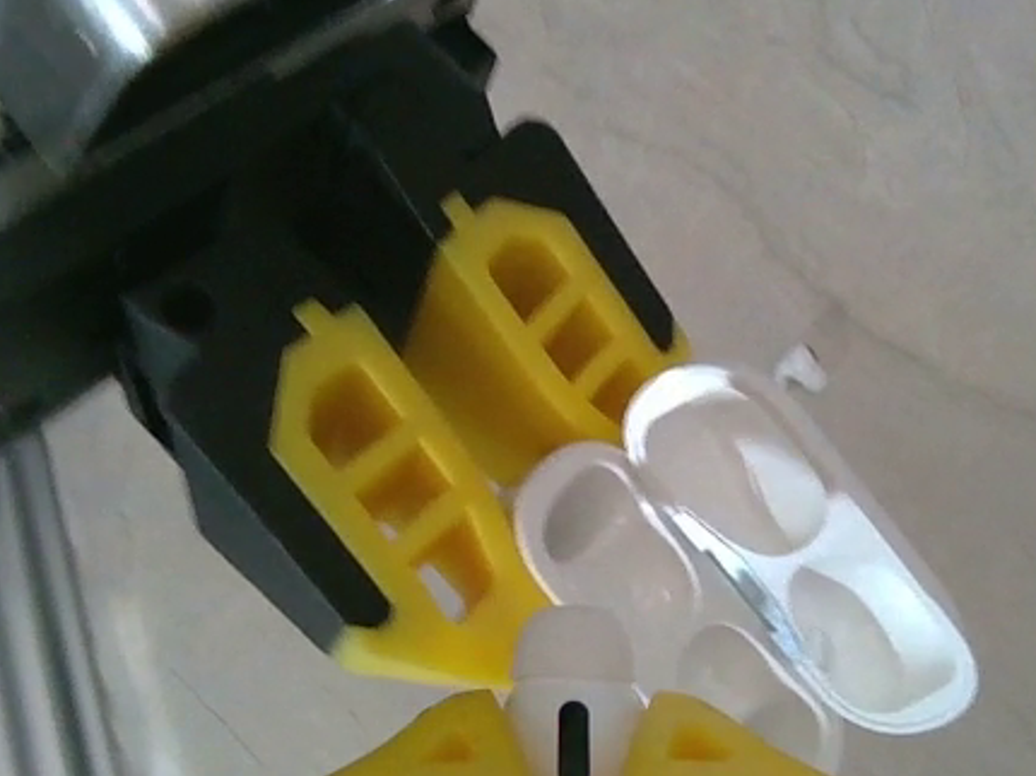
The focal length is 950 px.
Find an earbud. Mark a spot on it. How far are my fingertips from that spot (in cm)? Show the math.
Where the fingertips would meet: at (574, 760), depth ~ 9.3 cm
Earbud: at (574, 707), depth ~ 8.7 cm
Ahead = object depth - fingertip depth = 8.7 - 9.3 = -0.6 cm
Right of the fingertips ~ 0.0 cm
Down from the fingertips ~ -0.7 cm
Total distance = sqrt(ahead**2 + right**2 + down**2) = sqrt((-0.6)**2 + 0.0**2 + (-0.7)**2) = 0.9 cm
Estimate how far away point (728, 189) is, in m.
0.483
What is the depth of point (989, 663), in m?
0.390
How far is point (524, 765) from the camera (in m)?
0.078
